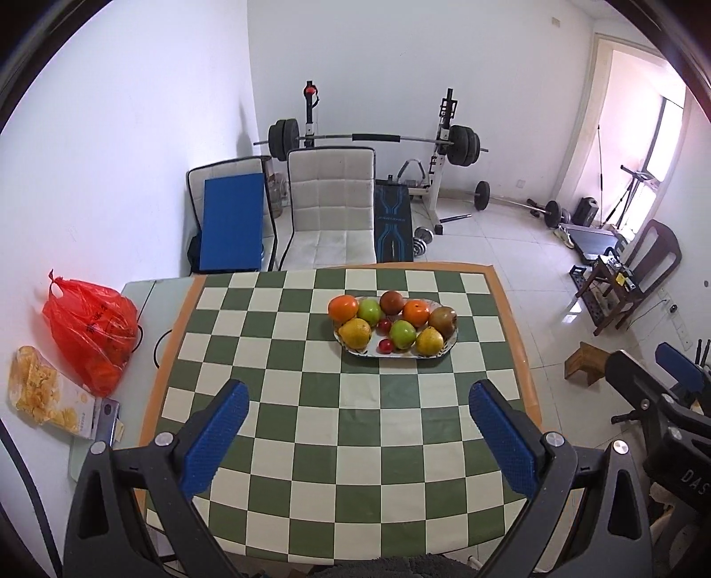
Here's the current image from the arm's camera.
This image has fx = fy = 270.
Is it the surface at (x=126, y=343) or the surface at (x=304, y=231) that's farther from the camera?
surface at (x=304, y=231)

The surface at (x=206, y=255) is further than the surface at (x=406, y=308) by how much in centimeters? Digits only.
48.9

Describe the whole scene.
A table with a checkered cover stands in a white-walled room, with a plate of assorted fruit near its far edge. Dark robot arms with blue sections reach in from the bottom and right. Behind the table are pale chairs, a barbell on a rack and other exercise equipment on a tiled floor.

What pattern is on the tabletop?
It has a checkered pattern of green and cream squares.

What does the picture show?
It shows robot arms at a table holding a plate of colorful fruit, in a room with weightlifting equipment.

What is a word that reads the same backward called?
It is called a palindrome.

